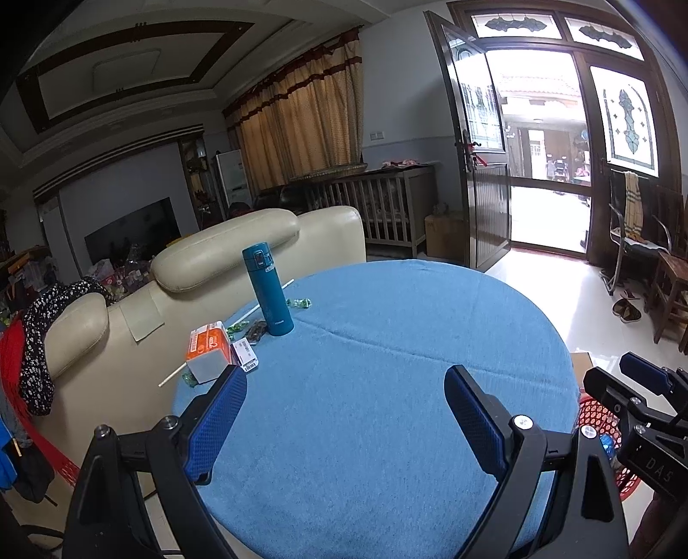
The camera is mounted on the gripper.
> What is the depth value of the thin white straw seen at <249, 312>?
73.1 cm
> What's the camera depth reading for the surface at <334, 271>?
88.9 cm
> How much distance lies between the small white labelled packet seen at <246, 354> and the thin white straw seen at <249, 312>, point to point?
22.0 cm
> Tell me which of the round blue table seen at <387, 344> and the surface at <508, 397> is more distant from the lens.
the round blue table seen at <387, 344>
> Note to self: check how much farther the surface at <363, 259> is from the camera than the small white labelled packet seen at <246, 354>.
61.8 cm
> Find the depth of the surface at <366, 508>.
23.8 cm
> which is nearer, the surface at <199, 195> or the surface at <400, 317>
the surface at <400, 317>
